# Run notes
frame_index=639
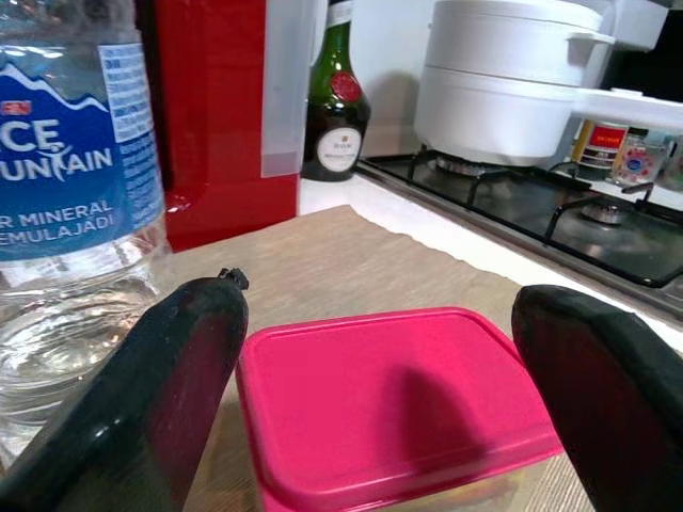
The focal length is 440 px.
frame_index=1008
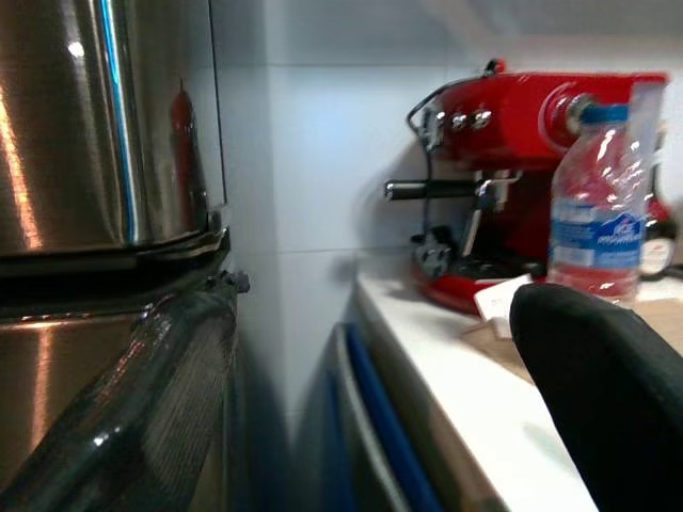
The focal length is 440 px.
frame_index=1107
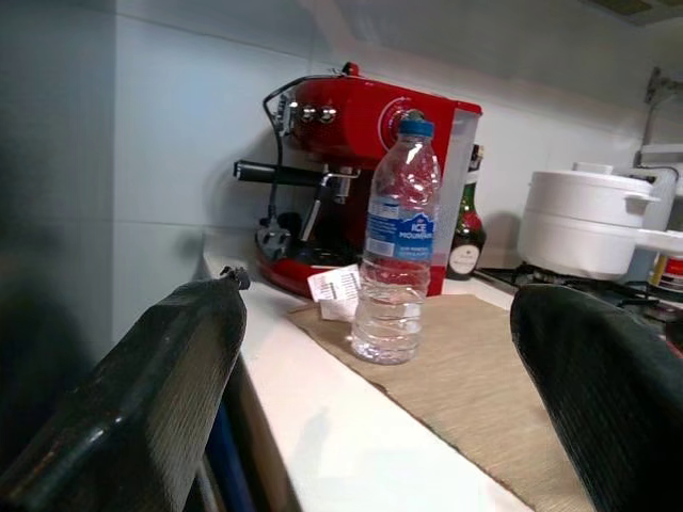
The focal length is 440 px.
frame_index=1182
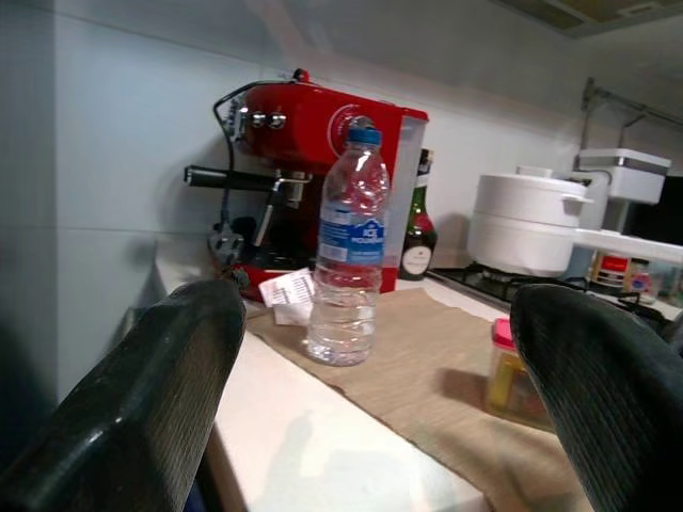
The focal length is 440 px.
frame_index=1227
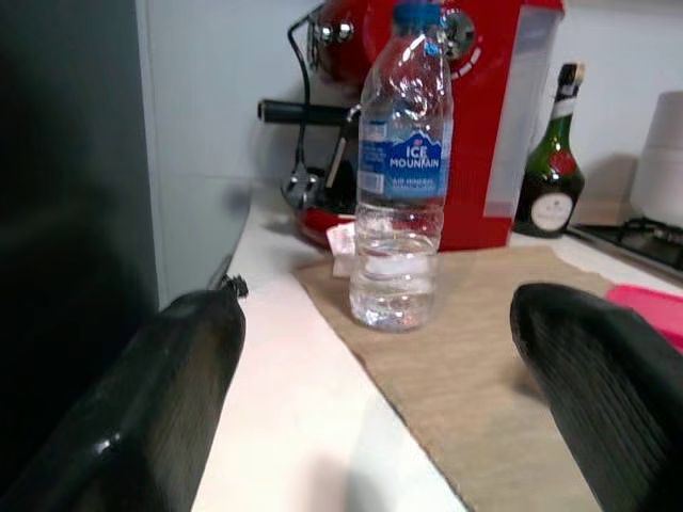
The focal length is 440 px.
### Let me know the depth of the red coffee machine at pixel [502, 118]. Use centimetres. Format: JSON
{"estimate_cm": 45.8}

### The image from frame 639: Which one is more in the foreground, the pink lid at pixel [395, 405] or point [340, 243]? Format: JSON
{"estimate": "pink lid at pixel [395, 405]"}

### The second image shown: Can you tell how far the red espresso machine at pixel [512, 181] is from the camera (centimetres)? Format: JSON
{"estimate_cm": 56.1}

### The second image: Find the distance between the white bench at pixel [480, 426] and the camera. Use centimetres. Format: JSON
{"estimate_cm": 29.6}

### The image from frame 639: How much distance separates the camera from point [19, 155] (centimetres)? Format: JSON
{"estimate_cm": 9.2}

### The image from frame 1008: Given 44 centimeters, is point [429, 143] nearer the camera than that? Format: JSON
{"estimate": false}

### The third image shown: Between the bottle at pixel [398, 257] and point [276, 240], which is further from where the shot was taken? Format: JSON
{"estimate": "point [276, 240]"}

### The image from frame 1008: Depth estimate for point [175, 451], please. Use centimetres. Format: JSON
{"estimate_cm": 6.6}

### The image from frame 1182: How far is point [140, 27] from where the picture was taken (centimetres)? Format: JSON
{"estimate_cm": 61.3}

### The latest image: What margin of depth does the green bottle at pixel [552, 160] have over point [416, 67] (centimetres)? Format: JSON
{"estimate_cm": 34.9}

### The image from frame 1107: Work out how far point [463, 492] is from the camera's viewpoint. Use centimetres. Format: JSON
{"estimate_cm": 24.9}

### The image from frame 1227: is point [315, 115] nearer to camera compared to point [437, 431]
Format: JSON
{"estimate": false}

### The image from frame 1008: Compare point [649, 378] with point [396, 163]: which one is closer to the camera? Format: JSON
{"estimate": "point [649, 378]"}

